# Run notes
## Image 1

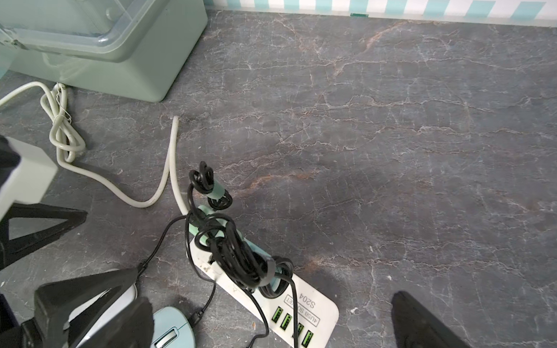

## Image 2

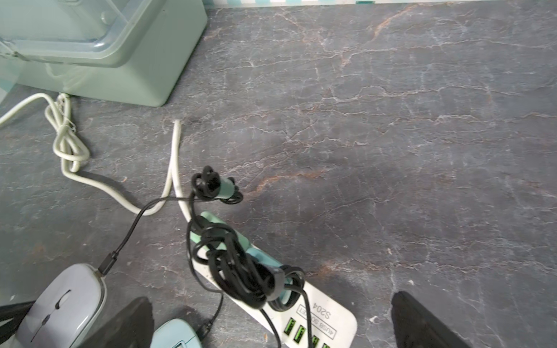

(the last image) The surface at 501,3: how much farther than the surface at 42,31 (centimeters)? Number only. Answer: 7.1
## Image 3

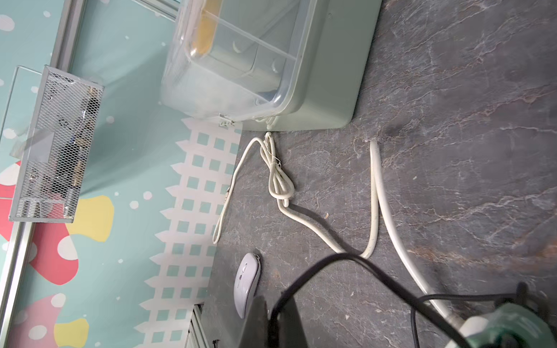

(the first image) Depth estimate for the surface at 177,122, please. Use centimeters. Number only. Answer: 34.3
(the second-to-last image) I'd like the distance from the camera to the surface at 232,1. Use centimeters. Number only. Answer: 48.8
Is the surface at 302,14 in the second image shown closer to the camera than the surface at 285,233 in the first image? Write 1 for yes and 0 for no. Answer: 0
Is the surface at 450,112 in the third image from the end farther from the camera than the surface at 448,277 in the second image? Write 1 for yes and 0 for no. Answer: 1
